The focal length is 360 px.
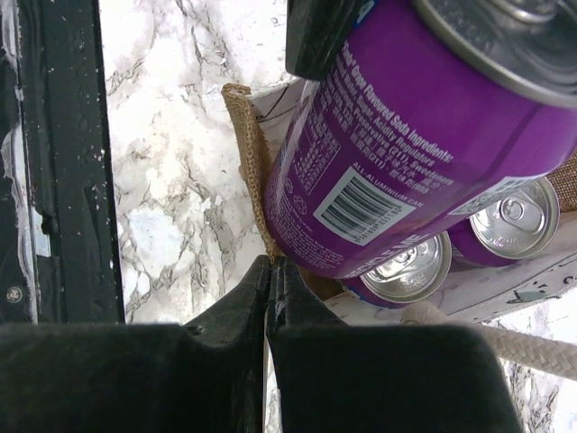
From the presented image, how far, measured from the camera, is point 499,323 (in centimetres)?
31.1

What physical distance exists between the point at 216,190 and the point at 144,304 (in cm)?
10.9

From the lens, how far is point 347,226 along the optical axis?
0.347 feet

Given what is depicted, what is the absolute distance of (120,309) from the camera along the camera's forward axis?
285mm

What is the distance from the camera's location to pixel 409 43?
2.50 inches

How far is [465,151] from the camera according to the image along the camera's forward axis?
6.8 cm

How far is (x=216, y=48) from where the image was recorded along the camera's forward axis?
30.2 cm

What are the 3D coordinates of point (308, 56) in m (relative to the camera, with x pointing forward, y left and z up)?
(0.077, -0.004, 0.035)

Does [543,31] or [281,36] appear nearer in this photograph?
[543,31]

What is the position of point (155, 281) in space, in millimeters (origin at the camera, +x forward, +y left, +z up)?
(287, 109, -52)

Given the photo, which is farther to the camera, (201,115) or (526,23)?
(201,115)

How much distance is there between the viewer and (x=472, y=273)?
21.0 centimetres

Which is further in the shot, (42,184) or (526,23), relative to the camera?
(42,184)

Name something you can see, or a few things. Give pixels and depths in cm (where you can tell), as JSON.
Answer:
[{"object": "canvas bag", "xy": [248, 171]}, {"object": "purple beverage can", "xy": [388, 153], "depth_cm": 7.6}]

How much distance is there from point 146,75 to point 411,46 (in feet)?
0.941

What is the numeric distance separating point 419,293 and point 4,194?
1.031ft

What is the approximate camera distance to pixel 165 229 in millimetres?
290

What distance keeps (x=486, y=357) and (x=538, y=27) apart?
6.6 centimetres
